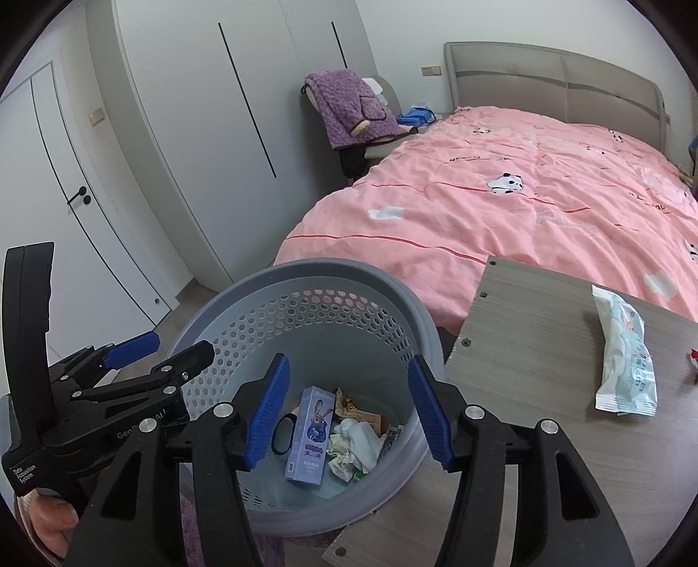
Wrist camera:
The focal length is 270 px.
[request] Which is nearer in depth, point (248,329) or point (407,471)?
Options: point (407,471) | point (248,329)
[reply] point (407,471)
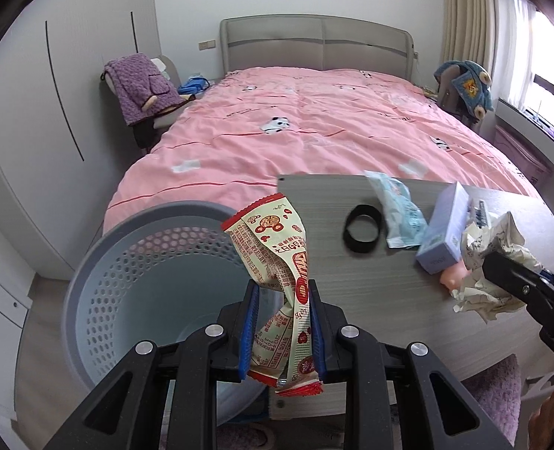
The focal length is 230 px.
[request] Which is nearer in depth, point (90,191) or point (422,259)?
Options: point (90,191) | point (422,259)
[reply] point (422,259)
